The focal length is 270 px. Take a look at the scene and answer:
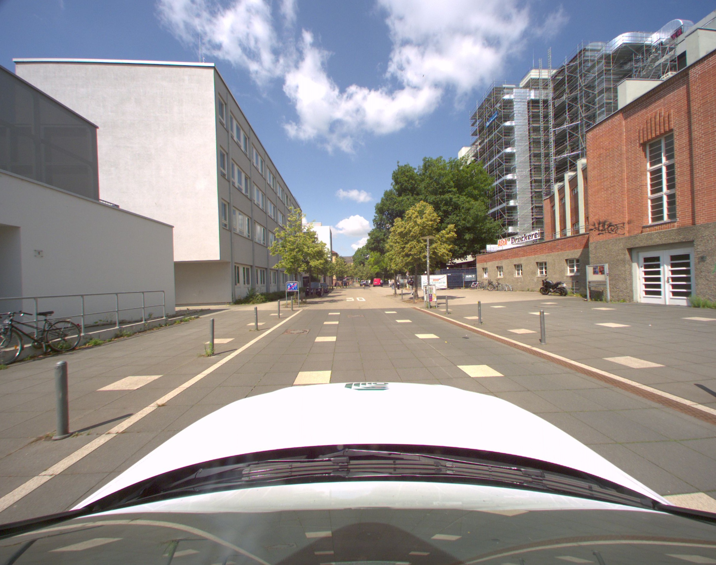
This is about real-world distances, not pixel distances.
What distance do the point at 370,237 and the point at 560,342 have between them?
42608 mm

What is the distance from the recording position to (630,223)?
12.4 m

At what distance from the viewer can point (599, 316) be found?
370 inches

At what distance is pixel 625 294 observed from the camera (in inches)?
497

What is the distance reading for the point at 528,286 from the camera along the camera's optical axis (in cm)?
2359

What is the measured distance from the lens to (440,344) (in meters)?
6.47

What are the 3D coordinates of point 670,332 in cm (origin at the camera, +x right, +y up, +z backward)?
(768, -127, -670)

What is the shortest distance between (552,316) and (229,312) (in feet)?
47.2

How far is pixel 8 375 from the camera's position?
14.9ft

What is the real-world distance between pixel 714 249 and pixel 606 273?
3538 millimetres

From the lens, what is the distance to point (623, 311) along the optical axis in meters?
10.2

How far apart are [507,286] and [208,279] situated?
25903 millimetres

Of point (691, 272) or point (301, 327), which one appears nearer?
point (301, 327)

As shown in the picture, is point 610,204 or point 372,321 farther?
point 610,204

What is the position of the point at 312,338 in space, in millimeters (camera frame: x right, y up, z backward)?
(-1359, -1544, -7239)

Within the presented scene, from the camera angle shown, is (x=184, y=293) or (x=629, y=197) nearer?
(x=629, y=197)

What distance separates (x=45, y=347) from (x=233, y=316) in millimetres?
6519

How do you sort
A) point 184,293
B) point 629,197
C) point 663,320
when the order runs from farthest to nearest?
point 184,293 → point 629,197 → point 663,320

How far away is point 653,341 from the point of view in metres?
5.87

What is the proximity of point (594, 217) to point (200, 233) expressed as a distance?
23138mm

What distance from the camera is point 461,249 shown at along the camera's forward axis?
37.9 m

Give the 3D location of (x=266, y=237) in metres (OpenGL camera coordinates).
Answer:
(-10.39, 4.63, -28.83)

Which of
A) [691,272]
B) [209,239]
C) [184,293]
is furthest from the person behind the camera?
[184,293]
